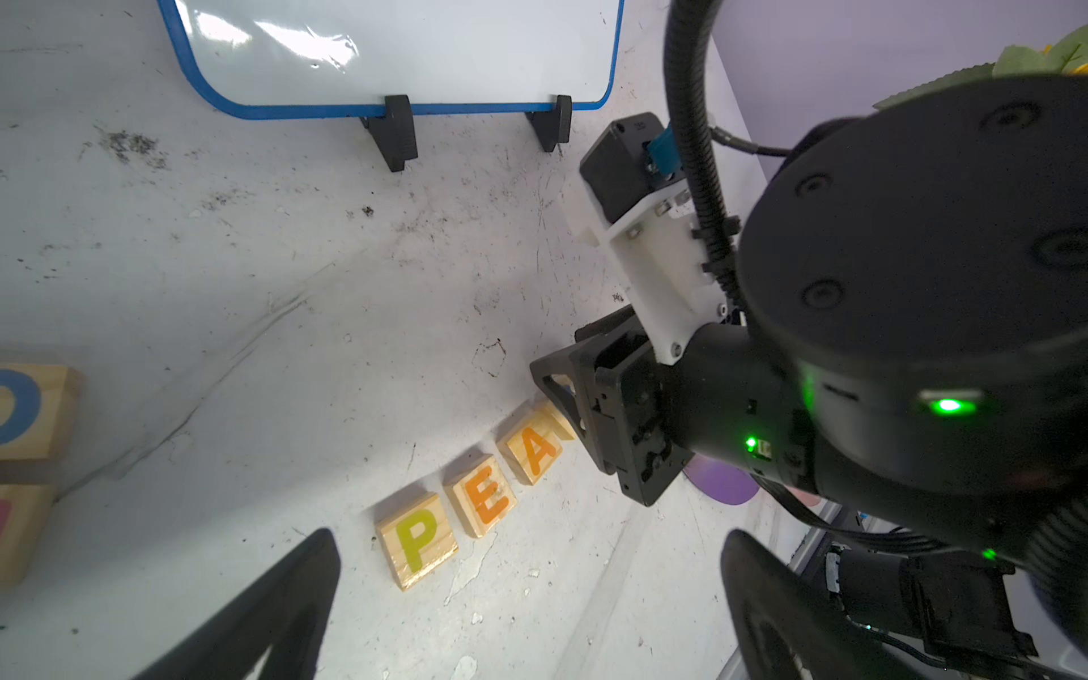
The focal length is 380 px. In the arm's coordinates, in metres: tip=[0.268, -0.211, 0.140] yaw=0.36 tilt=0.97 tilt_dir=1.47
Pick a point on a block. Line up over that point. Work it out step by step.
Block: pixel (417, 532)
Going straight down, the gripper lands at: (410, 522)
Gap right in the picture: about 0.004 m
Gap up in the picture: about -0.005 m
Picture right, in the arm's axes = (cos(yaw), sin(yaw)) = (cos(0.36), sin(0.36)) = (0.936, 0.352)
Picture up, in the arm's axes = (-sin(yaw), cos(yaw)) = (-0.352, 0.936)
Move = gap right * picture right + gap up * picture up = 0.004 * (0.936, 0.352) + (-0.005) * (-0.352, 0.936) = (0.006, -0.003) m
Goal = tip + move = (0.268, -0.211) + (0.006, -0.003) = (0.274, -0.214) m
Length of the move = sqrt(0.006^2 + (-0.003)^2) = 0.007 m
Lined up to begin with (within 0.02 m)? 0.007 < 0.02, so yes
